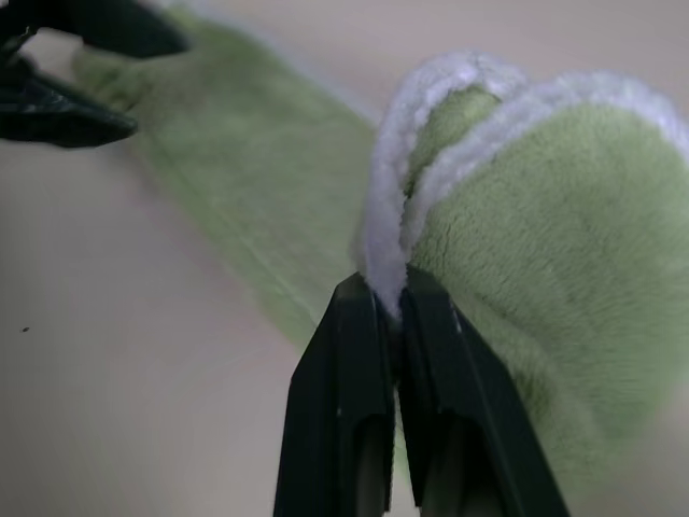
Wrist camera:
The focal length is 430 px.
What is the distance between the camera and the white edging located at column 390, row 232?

The estimated depth of the white edging located at column 390, row 232 from the camera is 0.081 m.

